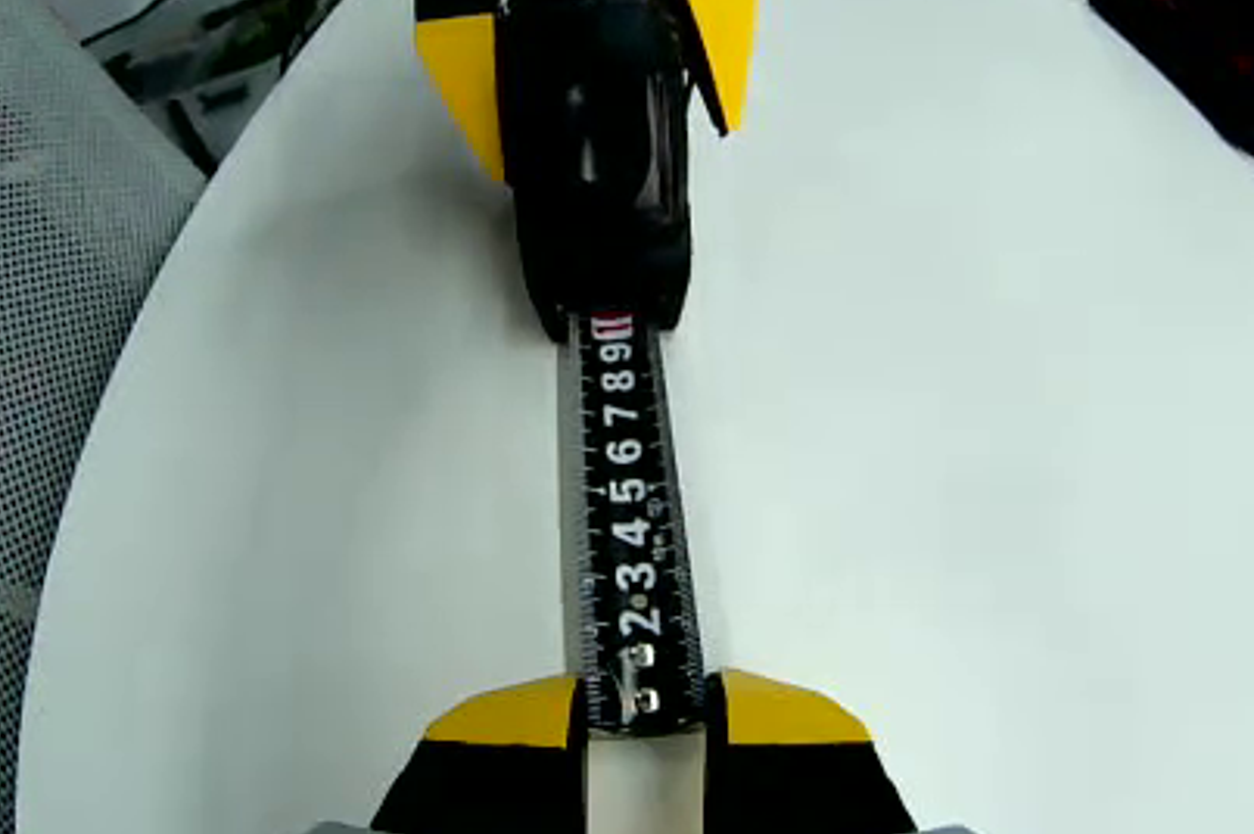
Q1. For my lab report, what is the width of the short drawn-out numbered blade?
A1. 2.4 cm

